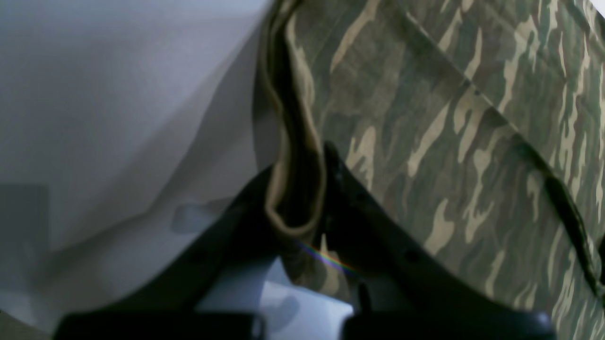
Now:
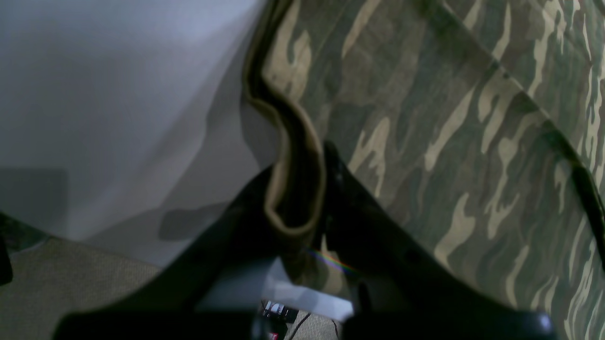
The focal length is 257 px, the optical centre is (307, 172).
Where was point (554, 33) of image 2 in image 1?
[525, 53]
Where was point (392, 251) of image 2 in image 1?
on the gripper
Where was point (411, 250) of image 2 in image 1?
on the gripper
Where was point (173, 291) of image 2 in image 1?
on the gripper
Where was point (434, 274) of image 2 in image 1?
on the gripper
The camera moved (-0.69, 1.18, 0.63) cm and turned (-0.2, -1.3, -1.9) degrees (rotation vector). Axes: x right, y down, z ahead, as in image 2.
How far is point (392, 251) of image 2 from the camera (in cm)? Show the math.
Match in image 1: it moves with the camera, so can't triangulate
Depth ≈ 6.3 cm
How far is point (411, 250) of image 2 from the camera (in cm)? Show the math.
Match in image 1: it moves with the camera, so can't triangulate
Depth ≈ 6.4 cm
